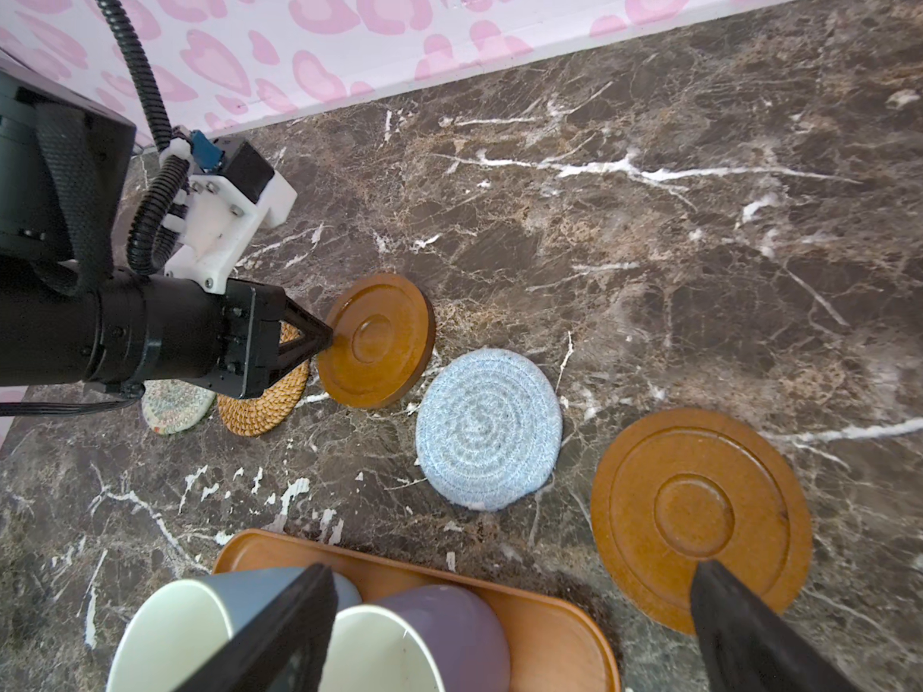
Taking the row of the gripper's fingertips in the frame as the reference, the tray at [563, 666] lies below it.
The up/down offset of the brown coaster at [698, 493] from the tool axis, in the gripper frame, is 8 cm down.
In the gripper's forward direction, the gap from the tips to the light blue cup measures 7 cm.
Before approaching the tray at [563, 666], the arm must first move 3 cm to the right and 16 cm down.
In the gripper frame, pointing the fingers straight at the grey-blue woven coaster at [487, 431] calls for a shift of 1 cm to the left and 8 cm down.
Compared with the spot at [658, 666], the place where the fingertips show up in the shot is higher.
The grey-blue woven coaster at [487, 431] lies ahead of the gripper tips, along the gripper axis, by 16 cm.
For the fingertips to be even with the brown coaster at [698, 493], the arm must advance 10 cm.
